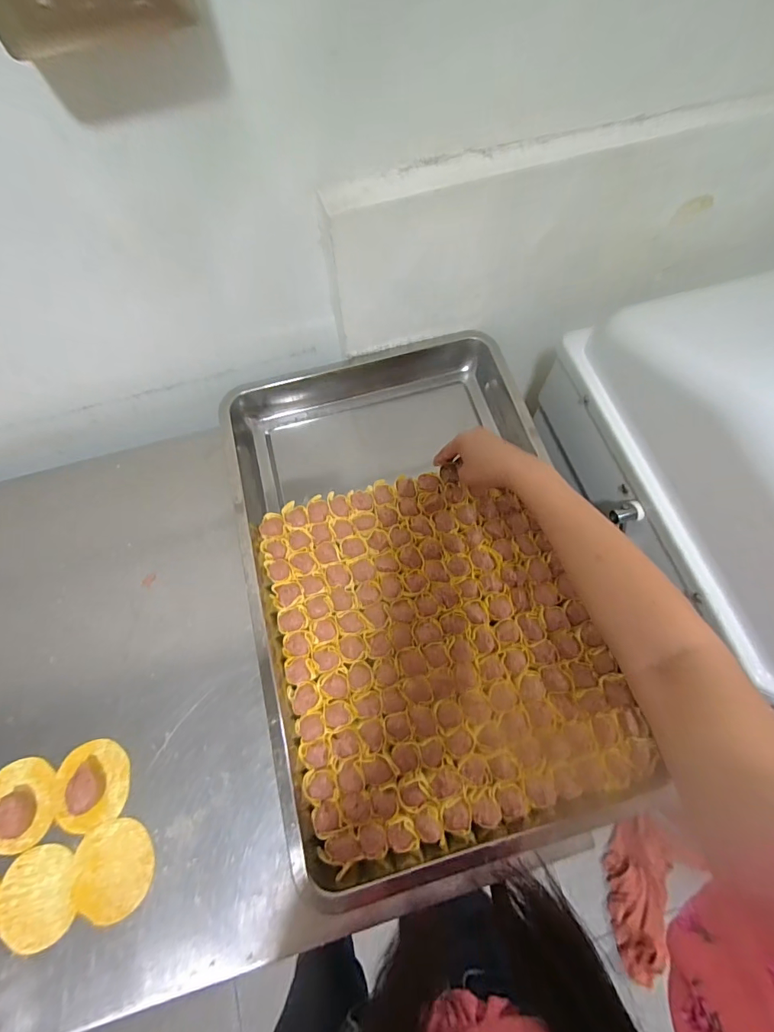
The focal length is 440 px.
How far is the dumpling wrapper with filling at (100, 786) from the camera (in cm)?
46.0
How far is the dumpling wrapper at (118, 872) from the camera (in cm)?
44.4
